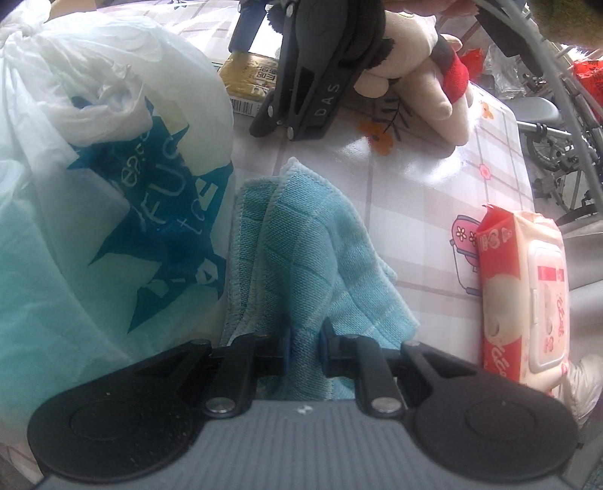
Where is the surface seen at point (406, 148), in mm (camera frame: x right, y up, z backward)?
(97, 99, -239)

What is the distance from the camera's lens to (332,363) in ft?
0.308

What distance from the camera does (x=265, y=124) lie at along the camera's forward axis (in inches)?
7.45

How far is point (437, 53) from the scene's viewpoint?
0.185m

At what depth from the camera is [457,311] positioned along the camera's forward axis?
21.2cm

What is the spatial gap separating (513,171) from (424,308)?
246mm

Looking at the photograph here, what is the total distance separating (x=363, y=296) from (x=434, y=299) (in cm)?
8.8

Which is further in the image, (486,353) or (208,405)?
(486,353)

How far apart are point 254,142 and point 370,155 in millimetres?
98

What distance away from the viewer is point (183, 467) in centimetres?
3.7

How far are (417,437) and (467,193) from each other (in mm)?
266

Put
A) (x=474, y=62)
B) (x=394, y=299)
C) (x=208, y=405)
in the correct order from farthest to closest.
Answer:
(x=474, y=62), (x=394, y=299), (x=208, y=405)

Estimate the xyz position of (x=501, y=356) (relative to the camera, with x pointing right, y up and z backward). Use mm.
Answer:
(165, -85, -181)

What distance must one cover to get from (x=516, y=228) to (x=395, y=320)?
0.142 metres

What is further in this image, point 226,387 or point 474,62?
point 474,62

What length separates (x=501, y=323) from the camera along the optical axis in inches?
7.41

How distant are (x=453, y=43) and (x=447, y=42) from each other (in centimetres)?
1.7

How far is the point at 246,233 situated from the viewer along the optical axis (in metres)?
0.155

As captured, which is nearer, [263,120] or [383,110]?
[263,120]

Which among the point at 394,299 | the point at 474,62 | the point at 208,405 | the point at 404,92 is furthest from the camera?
the point at 474,62

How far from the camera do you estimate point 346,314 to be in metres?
0.154

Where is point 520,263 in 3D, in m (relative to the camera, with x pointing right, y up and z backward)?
(0.180, -0.007, -0.182)

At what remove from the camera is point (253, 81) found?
18.5cm
